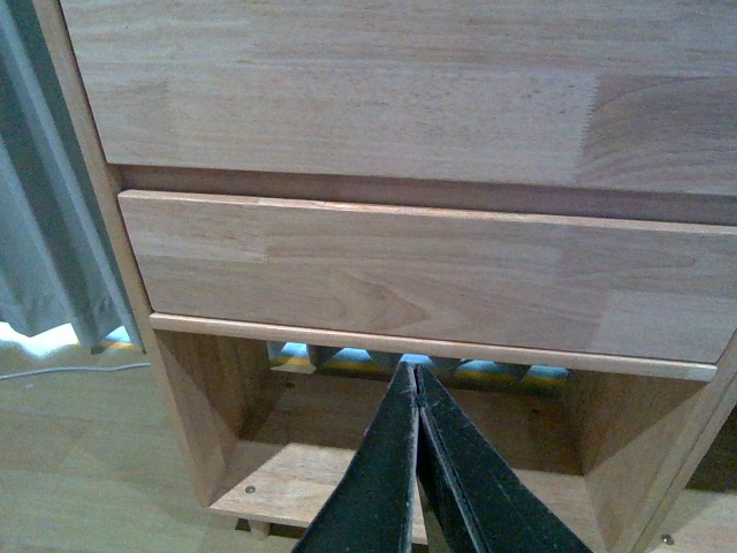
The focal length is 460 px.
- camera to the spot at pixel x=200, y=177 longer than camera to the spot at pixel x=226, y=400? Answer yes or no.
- no
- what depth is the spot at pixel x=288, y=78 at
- 13 inches
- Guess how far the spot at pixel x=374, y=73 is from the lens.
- 13 inches
